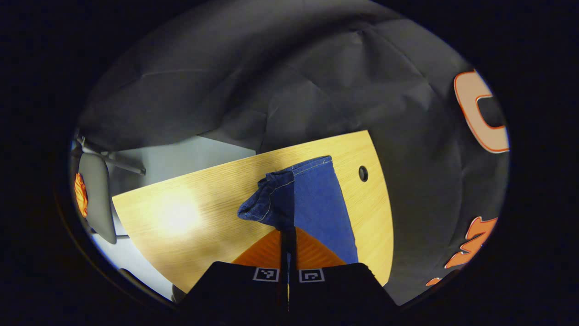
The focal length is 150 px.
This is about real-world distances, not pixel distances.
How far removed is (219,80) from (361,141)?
60.1 cm

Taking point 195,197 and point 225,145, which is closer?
point 195,197

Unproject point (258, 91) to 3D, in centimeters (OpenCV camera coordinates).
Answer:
(-14.9, -38.6, 61.5)

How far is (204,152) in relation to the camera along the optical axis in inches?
39.32

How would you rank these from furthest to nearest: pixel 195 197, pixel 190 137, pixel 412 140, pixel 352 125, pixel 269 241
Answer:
pixel 190 137
pixel 352 125
pixel 412 140
pixel 195 197
pixel 269 241

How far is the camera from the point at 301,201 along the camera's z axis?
0.31 m

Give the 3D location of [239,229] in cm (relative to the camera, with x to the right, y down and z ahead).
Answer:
(-9.1, 13.5, 23.0)

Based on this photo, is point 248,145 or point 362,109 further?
point 248,145

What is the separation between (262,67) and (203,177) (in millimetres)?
486

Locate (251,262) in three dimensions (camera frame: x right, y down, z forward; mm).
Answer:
(-26, 74, 73)

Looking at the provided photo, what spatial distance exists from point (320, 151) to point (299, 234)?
11.68 inches

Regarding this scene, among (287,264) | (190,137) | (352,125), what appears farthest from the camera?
(190,137)

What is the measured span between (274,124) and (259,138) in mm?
279

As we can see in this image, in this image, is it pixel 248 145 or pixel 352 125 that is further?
pixel 248 145

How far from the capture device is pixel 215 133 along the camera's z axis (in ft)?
3.17

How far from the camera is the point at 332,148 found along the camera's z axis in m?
0.41

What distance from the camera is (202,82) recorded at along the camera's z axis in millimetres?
381

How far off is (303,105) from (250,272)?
0.69 meters

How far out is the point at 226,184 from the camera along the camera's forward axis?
243 millimetres

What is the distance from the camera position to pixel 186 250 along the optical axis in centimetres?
16.6

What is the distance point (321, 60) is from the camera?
0.42m

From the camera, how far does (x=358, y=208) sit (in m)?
0.41

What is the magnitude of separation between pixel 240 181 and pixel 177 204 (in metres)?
0.13
